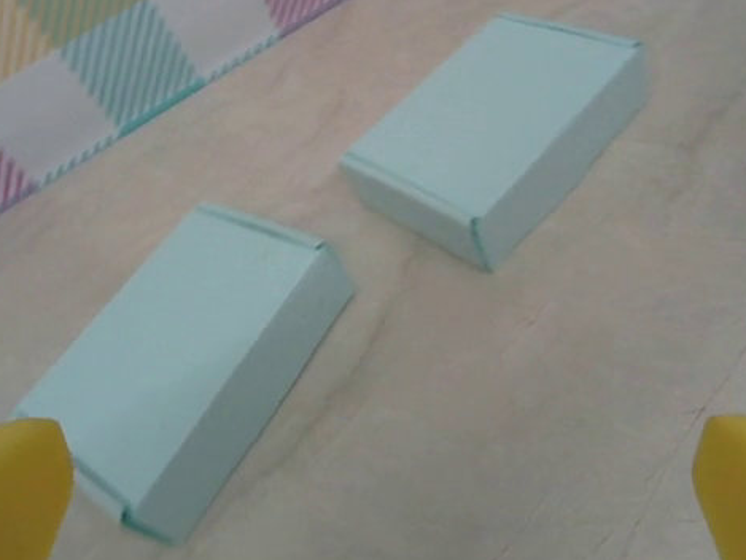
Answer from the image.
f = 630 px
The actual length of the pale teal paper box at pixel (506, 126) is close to 6.2 inches.
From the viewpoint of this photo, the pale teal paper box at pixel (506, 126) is 13.2 inches away.
